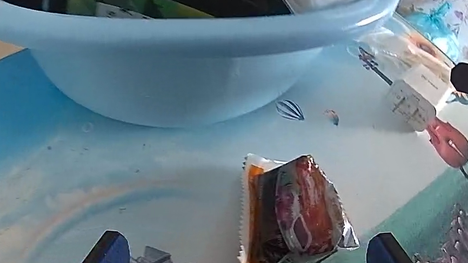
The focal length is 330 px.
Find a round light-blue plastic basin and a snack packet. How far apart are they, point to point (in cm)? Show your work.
Round light-blue plastic basin: pixel (138, 71), depth: about 11.7 cm
Snack packet: pixel (294, 220), depth: about 13.2 cm
Gap across the image: about 8.3 cm
Depth gap = 13.2 - 11.7 = 1.5 cm
Distance = sqrt(gap across the image^2 + depth gap^2) = sqrt(8.3^2 + 1.5^2) = 8.4 cm
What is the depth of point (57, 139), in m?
0.164
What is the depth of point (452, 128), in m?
0.230
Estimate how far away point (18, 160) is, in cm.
15.1
